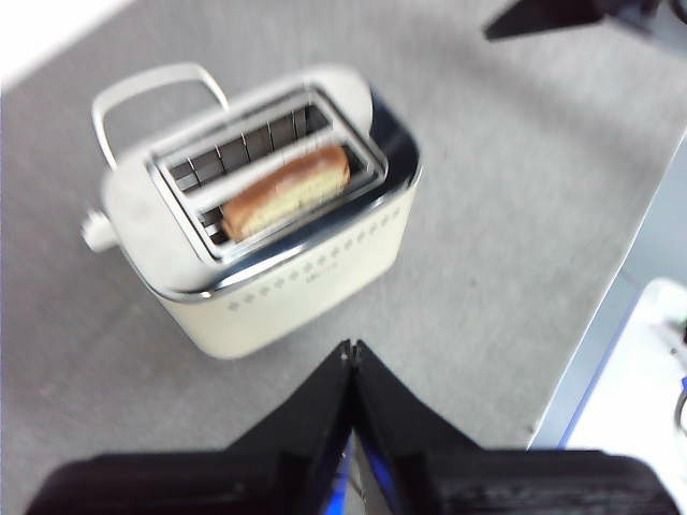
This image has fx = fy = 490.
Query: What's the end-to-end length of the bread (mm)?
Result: Approx. 103 millimeters
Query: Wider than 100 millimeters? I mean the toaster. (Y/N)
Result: Y
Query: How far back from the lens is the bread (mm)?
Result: Approx. 364 millimeters
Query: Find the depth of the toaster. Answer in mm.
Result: Approx. 371 millimeters
